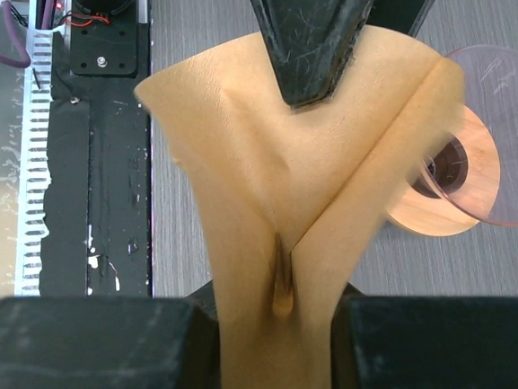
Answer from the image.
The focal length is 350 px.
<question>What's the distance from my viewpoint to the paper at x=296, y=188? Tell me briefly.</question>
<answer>Estimated at 9.7 centimeters.</answer>
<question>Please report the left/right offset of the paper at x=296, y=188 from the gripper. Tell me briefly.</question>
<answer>From here, 0.5 centimeters to the right.</answer>
